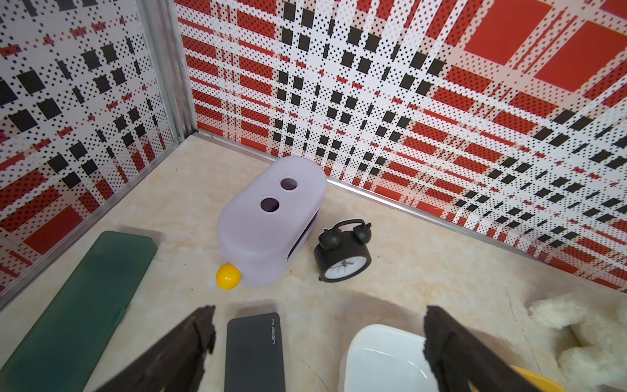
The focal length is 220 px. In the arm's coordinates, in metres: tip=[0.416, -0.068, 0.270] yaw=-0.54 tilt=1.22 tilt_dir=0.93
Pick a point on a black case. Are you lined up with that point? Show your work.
Black case: pixel (253, 369)
Spot straight below the gripper: (265, 376)
Error right in the picture ≈ -0.015 m
Error up in the picture ≈ 0.006 m
Picture right, in the arm's axes = (cos(yaw), sin(yaw)) = (cos(-0.54), sin(-0.54)) = (0.858, -0.514)
Picture up, in the arm's axes = (-sin(yaw), cos(yaw)) = (0.514, 0.858)
Move = error right · picture right + error up · picture up = -0.015 · (0.858, -0.514) + 0.006 · (0.514, 0.858) = (-0.010, 0.013) m
New position = tip + move = (0.416, -0.068) + (-0.010, 0.013) = (0.406, -0.055) m
Length of the move = √((-0.010)² + 0.013²) = 0.016 m
Lined up (within 0.02 m)? 0.016 < 0.02, so yes
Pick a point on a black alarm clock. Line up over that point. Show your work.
Black alarm clock: pixel (340, 252)
Spot straight below the gripper: (265, 376)
Error right in the picture ≈ 0.084 m
Error up in the picture ≈ 0.132 m
Picture right, in the arm's axes = (cos(yaw), sin(yaw)) = (cos(-0.54), sin(-0.54)) = (0.858, -0.514)
Picture up, in the arm's axes = (-sin(yaw), cos(yaw)) = (0.514, 0.858)
Move = error right · picture right + error up · picture up = 0.084 · (0.858, -0.514) + 0.132 · (0.514, 0.858) = (0.140, 0.070) m
New position = tip + move = (0.416, -0.068) + (0.140, 0.070) = (0.556, 0.002) m
Length of the move = √(0.140² + 0.070²) = 0.157 m
Already lined up (within 0.02 m)? 0.157 ≥ 0.02, so no
